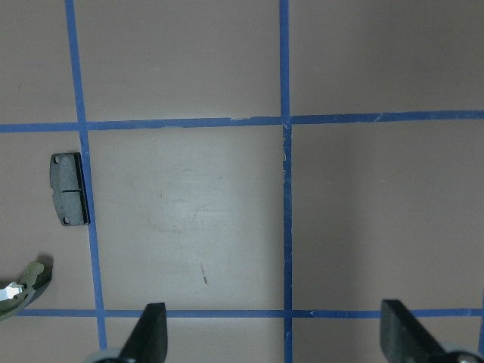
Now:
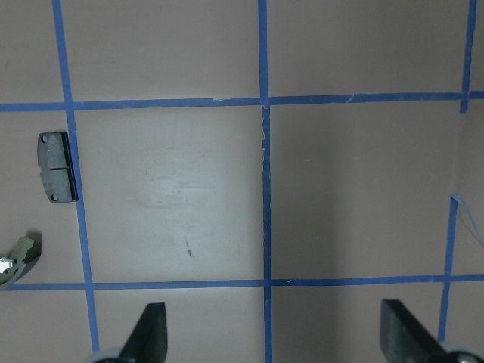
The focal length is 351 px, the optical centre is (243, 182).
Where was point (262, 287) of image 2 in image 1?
[282, 318]
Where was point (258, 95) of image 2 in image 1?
[279, 114]
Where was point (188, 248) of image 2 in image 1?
[204, 275]
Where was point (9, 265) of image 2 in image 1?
[19, 290]
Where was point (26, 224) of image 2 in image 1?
[36, 248]
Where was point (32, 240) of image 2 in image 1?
[42, 265]
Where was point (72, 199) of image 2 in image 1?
[84, 222]
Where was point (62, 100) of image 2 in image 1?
[75, 120]
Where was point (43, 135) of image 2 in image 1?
[56, 156]
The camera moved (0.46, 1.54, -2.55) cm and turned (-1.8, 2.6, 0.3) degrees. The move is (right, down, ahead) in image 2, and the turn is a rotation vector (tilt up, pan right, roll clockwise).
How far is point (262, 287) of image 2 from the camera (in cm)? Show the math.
Same point in image 1: (282, 318)
Lens distortion: small
Without the rotation = (282, 318) rotated by (1.8, -2.6, -0.3) degrees = (266, 305)
Parallax in y = 305 - 287 = 18 px
Pixels from centre = 305 - 182 = 123 px
Depth = (focal length * move down - pixels from centre * move ahead) / parallax = (351 * 1.54 - 123 * (-2.55)) / 18 = (540.54 - (-313.65)) / 18 = 854.19 / 18 = 47.5 cm
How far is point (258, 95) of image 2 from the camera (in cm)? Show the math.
Same point in image 1: (279, 114)
Lens distortion: small
Without the rotation = (279, 114) rotated by (1.8, -2.6, -0.3) degrees = (263, 103)
Parallax in y = 103 - 95 = 8 px, too small to triangulate
Estimated depth ~ 42.6 cm
